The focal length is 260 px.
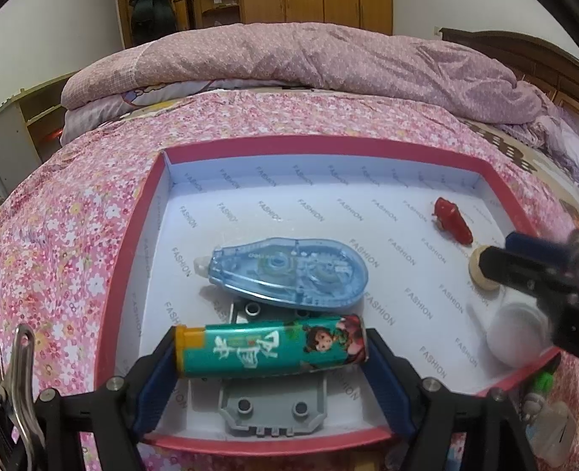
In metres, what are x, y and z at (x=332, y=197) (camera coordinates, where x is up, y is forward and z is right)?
(0.027, 0.179, 0.030)

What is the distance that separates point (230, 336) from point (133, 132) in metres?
0.390

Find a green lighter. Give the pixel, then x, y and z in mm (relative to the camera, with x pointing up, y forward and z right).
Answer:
(270, 347), at (-43, 93, -7)

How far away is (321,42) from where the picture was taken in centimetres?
56.5

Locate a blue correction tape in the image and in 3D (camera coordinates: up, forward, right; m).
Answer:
(289, 274), at (-0.018, 0.120, 0.000)

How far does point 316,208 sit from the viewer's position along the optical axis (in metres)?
0.171

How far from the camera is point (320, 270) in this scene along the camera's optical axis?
12.2 centimetres

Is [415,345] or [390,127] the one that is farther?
[390,127]

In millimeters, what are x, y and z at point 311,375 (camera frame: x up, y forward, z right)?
(-58, 97, 10)

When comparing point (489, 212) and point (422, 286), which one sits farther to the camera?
point (489, 212)

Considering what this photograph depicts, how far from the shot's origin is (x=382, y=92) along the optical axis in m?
0.557

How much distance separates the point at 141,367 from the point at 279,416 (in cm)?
5.8

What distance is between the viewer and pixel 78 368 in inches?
3.79

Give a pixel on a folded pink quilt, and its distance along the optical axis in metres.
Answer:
(304,56), 0.561 metres

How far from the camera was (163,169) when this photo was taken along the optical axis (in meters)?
0.163

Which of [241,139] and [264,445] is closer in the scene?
[264,445]

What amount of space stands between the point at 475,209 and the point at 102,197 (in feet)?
1.038

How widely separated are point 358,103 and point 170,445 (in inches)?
20.68

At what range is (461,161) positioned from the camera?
0.188 meters

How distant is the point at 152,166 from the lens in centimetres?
14.8

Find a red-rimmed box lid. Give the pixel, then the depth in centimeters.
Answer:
(125, 243), 11.4 centimeters
